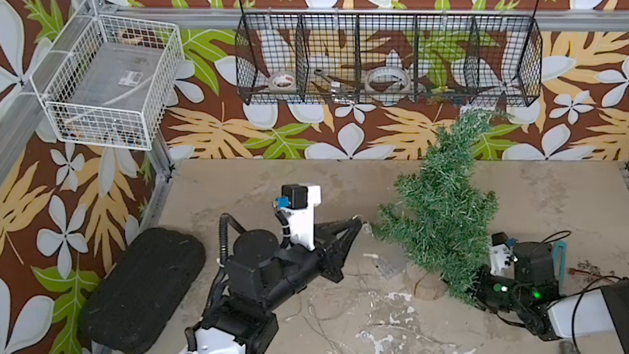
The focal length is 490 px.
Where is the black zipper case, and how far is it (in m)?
(142, 262), 0.978 m
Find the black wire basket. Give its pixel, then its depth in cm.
(324, 50), 101.8 cm
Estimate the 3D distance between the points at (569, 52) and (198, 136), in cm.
87.1
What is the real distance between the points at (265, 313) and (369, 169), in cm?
65.8
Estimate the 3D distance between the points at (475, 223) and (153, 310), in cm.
60.4
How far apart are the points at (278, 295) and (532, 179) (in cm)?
77.5
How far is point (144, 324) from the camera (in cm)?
89.5
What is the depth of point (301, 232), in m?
0.697
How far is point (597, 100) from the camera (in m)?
1.136
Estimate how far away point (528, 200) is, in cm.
117.1
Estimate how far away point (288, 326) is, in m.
0.964
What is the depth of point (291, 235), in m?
0.691
